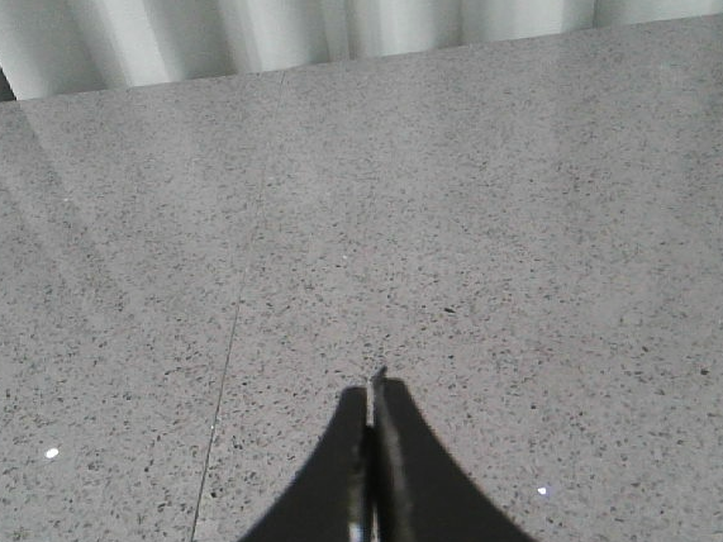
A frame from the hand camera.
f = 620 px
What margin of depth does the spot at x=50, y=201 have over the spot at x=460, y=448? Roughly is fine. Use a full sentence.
With the spot at x=460, y=448 set to zero depth, the spot at x=50, y=201 sits at 20 centimetres.
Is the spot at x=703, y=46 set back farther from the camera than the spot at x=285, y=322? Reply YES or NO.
YES
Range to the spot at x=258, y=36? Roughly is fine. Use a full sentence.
Measured from the camera, the spot at x=258, y=36 is 62 centimetres away.
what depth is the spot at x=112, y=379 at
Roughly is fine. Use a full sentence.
From the viewpoint of this photo, the spot at x=112, y=379 is 34 centimetres away.
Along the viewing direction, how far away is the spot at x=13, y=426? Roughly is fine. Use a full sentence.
The distance from the camera to the spot at x=13, y=426 is 32 centimetres.
